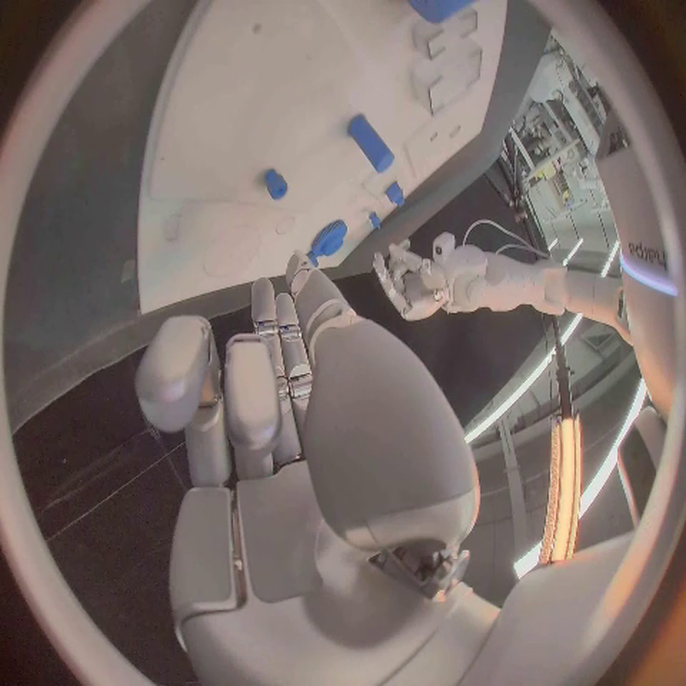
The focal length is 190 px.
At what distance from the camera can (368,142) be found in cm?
10.8

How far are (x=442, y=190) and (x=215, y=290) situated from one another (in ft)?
1.899

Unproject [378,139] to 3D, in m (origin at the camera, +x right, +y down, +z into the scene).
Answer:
(0.030, -0.115, 0.106)

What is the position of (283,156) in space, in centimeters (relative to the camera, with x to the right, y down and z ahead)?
(-4.0, -11.3, 11.7)

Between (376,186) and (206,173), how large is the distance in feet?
0.689

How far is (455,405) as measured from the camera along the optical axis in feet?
3.310

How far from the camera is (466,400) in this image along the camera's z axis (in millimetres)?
979

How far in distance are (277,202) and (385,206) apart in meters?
0.229

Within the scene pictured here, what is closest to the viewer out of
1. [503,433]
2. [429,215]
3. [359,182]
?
[359,182]

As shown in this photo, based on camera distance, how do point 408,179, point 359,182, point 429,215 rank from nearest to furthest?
point 359,182, point 408,179, point 429,215

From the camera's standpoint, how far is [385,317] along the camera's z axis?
96.0 centimetres

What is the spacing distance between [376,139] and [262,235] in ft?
0.437

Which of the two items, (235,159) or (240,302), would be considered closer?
(235,159)

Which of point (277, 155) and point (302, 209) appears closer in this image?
point (277, 155)

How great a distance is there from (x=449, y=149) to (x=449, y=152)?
14 mm

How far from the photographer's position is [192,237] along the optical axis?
12.1 cm

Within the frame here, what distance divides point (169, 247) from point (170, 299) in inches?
2.53

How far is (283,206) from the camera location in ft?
0.543

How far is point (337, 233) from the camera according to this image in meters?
0.262

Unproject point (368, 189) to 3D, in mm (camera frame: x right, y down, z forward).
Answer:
(42, -163, 224)

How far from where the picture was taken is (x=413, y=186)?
0.980ft

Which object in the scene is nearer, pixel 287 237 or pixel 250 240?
pixel 250 240

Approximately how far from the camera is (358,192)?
8.67 inches
